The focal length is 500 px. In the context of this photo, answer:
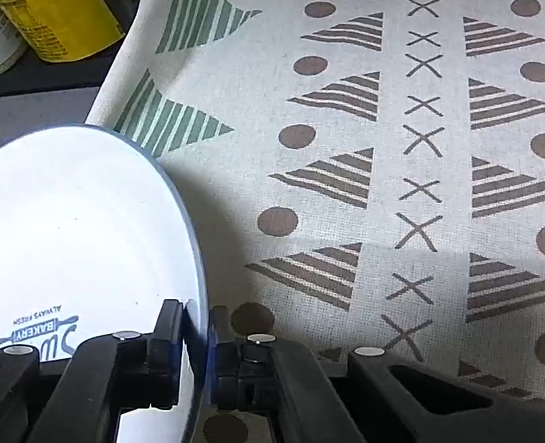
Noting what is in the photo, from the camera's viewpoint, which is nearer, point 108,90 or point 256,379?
point 256,379

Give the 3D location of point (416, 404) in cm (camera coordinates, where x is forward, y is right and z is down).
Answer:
(7.2, 2.3, 2.8)

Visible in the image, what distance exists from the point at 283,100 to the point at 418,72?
0.229 feet

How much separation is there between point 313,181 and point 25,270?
133 millimetres

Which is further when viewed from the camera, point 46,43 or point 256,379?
point 46,43

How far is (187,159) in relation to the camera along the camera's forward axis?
0.782 ft

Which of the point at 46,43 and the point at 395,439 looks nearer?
the point at 395,439

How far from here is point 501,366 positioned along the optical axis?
164 mm

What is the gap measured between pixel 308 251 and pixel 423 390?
12.4cm

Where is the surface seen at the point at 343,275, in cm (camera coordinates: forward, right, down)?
(19.5, 2.8, 2.1)

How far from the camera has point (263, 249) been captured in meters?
0.209

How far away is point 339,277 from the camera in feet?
0.640

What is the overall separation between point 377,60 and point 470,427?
0.208 metres

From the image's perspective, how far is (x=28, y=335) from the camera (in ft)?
0.615

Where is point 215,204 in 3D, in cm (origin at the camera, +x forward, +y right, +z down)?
(22.4, -2.6, -0.8)

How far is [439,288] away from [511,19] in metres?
0.154

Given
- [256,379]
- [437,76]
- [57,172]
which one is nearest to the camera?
[256,379]

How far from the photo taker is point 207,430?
178mm

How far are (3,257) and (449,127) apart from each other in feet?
0.691

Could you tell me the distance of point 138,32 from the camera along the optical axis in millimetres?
232

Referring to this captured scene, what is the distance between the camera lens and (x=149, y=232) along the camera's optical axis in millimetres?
174

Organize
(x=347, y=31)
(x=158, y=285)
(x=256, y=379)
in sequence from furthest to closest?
(x=347, y=31) → (x=158, y=285) → (x=256, y=379)

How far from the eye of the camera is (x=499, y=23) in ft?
0.761
